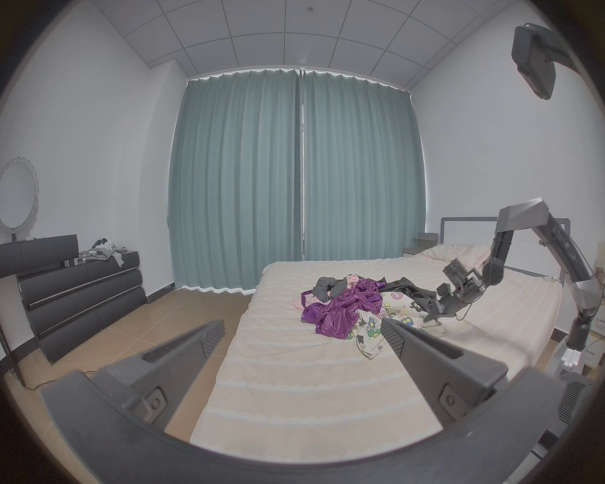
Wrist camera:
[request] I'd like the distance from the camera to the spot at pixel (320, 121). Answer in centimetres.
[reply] Roughly 164.9 cm from the viewpoint.
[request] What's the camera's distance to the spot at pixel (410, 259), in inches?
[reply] The depth is 56.8 in.
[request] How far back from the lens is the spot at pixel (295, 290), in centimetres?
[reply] Estimated at 80.5 cm.
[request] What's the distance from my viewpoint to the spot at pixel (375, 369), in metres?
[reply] Roughly 0.301 m.
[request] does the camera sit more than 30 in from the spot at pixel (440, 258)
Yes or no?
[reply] yes
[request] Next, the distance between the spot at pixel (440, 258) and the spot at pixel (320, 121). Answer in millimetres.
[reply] My estimate is 1976 mm.
